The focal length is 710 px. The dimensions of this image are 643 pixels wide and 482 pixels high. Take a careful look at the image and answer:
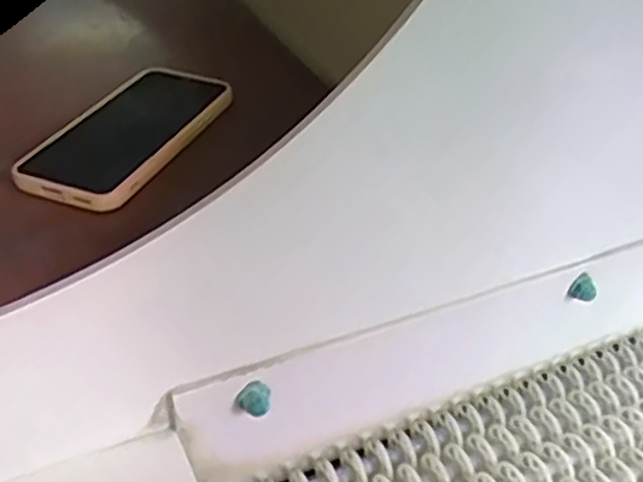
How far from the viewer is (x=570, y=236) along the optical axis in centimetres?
124.8

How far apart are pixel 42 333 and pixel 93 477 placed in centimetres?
10.1

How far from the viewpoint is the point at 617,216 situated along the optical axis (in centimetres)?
109.3

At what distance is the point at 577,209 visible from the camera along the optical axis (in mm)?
1169

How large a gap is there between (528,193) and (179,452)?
0.925 meters

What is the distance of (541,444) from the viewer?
2.028ft

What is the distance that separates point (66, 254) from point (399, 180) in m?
1.131

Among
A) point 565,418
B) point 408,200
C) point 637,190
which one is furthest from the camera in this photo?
point 408,200

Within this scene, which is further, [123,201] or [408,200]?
[408,200]

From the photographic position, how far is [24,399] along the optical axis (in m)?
0.435

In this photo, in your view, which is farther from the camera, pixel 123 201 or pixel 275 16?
pixel 275 16

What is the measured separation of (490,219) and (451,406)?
80.9cm

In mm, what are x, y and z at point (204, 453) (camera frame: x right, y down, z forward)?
(-82, 150, 510)

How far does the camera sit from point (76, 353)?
44.3cm

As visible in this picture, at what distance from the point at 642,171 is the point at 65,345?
775 millimetres

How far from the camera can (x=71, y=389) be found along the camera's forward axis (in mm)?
453

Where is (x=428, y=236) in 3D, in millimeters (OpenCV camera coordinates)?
(244, -10, 1613)

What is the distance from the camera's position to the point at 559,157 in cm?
107.5

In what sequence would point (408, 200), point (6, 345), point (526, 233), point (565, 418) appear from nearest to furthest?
point (6, 345) → point (565, 418) → point (526, 233) → point (408, 200)

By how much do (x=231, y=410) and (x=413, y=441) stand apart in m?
0.207

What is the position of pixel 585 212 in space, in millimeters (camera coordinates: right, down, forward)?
(432, -46, 1146)

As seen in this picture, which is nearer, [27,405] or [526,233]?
[27,405]

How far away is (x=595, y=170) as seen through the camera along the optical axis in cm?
101.6
